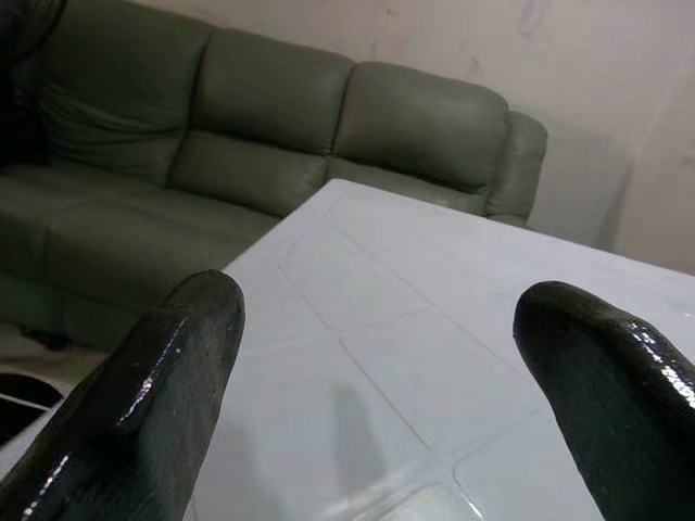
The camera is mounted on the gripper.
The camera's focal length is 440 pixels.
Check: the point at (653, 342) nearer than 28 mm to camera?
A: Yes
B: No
B
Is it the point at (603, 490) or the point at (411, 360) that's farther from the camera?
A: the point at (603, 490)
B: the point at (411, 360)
B
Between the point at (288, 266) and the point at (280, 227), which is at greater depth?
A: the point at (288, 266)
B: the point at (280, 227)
B
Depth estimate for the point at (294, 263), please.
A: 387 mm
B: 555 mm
A
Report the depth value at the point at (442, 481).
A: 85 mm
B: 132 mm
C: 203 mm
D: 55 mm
C
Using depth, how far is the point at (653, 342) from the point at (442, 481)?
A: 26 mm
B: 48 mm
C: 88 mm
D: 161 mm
D
